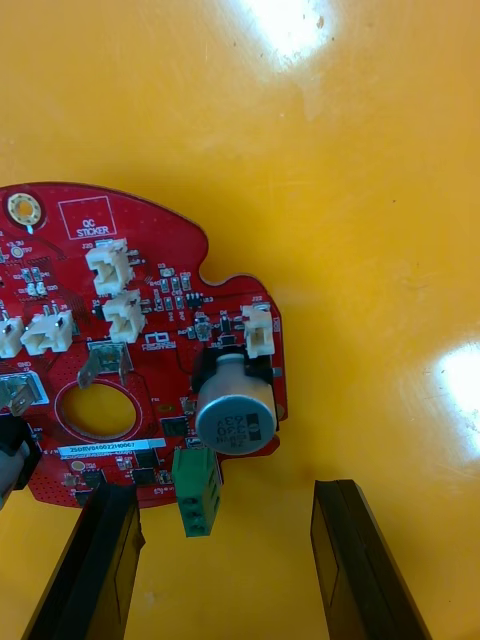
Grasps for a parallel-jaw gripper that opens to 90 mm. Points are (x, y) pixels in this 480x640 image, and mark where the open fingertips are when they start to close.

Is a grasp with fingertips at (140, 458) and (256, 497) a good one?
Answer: Yes

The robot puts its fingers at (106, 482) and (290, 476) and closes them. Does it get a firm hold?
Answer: Yes

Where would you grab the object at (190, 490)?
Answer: [[138, 486], [258, 472]]

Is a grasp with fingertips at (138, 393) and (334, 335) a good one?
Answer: Yes

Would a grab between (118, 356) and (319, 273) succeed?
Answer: No

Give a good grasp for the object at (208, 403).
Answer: [[146, 382], [316, 375]]

